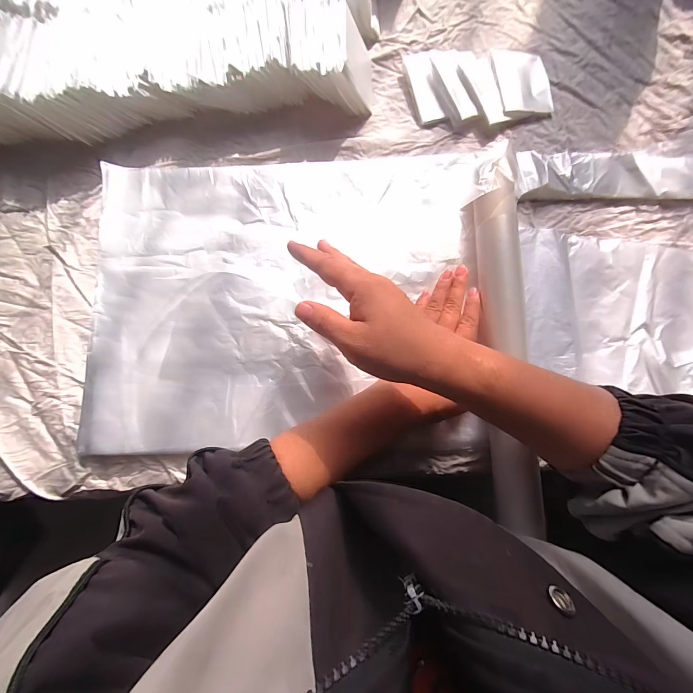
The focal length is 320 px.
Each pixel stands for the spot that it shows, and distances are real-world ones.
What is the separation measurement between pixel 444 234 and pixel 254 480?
302 millimetres

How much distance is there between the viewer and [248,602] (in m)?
0.167

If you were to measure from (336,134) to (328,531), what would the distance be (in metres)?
0.404

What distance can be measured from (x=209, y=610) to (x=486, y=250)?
347 mm

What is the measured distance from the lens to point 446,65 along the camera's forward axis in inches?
14.84

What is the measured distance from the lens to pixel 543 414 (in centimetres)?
20.3

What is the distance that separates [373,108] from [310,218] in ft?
0.534

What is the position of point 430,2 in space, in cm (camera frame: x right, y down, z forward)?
(10.5, -42.8, 40.5)

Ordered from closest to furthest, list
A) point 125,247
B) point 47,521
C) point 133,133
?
point 125,247 < point 133,133 < point 47,521

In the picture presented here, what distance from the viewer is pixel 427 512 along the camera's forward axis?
0.545ft

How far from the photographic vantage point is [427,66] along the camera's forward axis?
15.08 inches

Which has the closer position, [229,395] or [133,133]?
[229,395]

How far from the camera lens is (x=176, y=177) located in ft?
1.198

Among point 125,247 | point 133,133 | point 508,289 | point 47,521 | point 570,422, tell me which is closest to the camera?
point 570,422

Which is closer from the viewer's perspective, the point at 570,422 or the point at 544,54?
the point at 570,422

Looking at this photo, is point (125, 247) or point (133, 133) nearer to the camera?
point (125, 247)

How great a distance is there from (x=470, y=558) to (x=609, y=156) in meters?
0.433

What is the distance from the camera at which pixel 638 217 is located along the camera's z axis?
357 mm

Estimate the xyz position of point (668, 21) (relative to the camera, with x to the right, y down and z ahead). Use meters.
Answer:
(0.392, -0.396, 0.396)

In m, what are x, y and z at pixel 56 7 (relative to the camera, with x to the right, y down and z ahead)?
(-0.297, -0.347, 0.333)

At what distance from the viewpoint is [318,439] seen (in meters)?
0.261

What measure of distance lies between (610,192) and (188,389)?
498 millimetres

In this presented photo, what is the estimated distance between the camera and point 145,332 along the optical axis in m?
0.341
